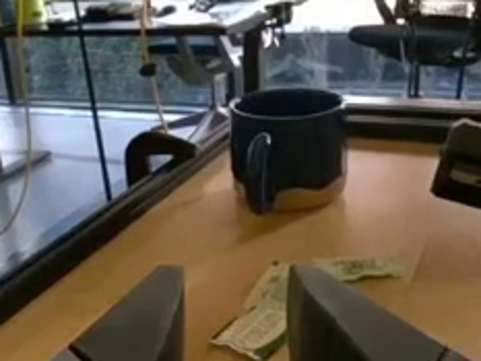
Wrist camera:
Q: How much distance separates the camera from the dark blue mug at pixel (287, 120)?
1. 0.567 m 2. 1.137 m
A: 1. 0.567 m
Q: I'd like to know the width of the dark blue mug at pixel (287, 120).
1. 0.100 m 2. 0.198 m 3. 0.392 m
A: 1. 0.100 m
